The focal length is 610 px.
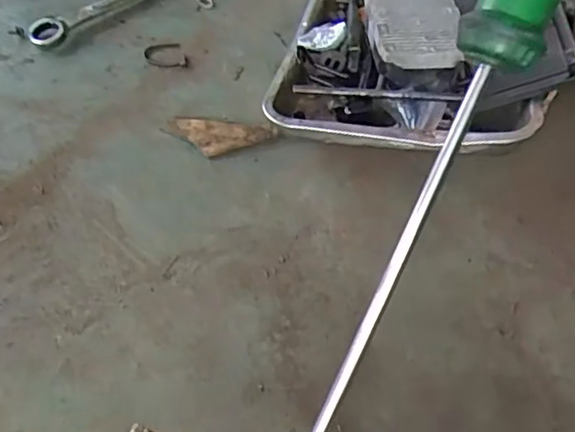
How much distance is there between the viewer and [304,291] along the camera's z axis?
59.2cm

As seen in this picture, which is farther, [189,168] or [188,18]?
[188,18]

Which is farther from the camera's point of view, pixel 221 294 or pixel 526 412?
pixel 221 294

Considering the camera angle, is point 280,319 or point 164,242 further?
point 164,242

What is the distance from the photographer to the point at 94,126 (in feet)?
2.464

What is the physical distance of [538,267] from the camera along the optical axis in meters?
0.610

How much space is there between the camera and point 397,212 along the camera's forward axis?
64.2 cm

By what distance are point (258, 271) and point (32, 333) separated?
21.6cm

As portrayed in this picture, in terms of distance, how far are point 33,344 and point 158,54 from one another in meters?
0.439

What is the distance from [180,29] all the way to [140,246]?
384mm

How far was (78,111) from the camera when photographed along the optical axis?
2.505ft

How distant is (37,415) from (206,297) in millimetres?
174

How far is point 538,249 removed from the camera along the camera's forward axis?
62.5 centimetres

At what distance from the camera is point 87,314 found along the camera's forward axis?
1.877ft

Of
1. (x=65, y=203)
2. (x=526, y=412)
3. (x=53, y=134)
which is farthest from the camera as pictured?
(x=53, y=134)

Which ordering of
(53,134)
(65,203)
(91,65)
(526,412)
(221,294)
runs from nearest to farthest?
(526,412) < (221,294) < (65,203) < (53,134) < (91,65)

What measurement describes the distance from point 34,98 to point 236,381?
46.4 centimetres

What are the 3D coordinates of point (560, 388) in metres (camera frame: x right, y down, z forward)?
(0.237, 0.150, 0.530)

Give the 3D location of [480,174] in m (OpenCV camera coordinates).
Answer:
(0.221, -0.048, 0.696)

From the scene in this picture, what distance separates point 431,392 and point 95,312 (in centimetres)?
31.5

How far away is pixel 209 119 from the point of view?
73.7 cm

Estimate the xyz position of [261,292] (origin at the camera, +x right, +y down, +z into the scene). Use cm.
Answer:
(-2.5, 7.4, 58.9)

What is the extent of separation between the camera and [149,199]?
2.201 feet
